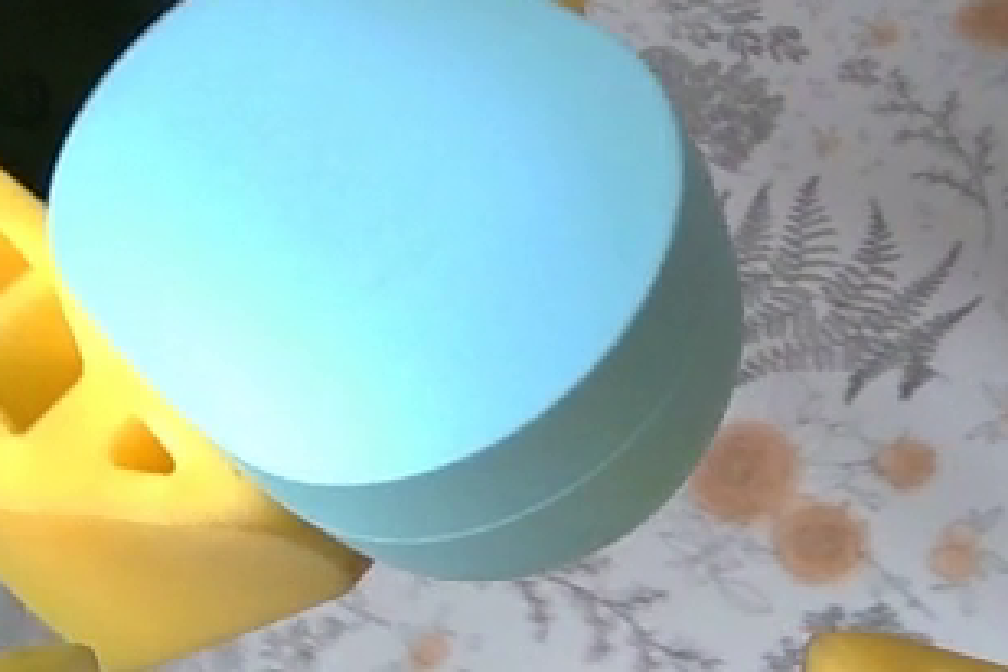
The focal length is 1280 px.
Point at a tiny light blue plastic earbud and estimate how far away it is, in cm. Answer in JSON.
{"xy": [380, 207], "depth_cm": 8.3}
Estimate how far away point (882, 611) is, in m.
0.397
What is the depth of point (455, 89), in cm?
8.6
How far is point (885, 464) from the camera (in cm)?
42.9
